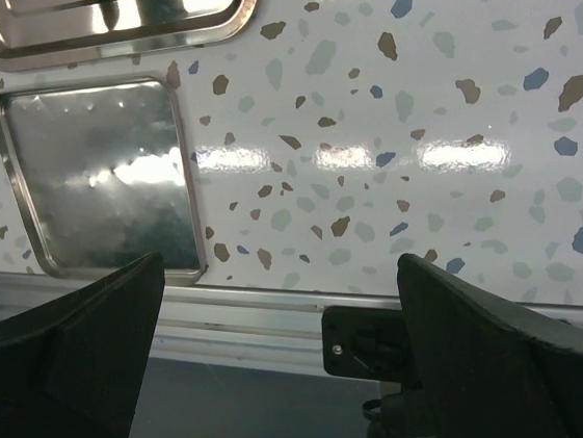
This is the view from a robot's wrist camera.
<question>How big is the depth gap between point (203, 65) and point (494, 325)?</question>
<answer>Approximately 0.227 meters.</answer>
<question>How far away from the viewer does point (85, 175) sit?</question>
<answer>Approximately 0.370 meters.</answer>
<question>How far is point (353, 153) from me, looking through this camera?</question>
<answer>Approximately 0.311 meters.</answer>
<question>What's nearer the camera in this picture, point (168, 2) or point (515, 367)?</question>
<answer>Point (515, 367).</answer>
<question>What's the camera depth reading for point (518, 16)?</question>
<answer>Approximately 0.257 meters.</answer>
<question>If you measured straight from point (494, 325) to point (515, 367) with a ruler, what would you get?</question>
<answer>Approximately 0.010 meters.</answer>
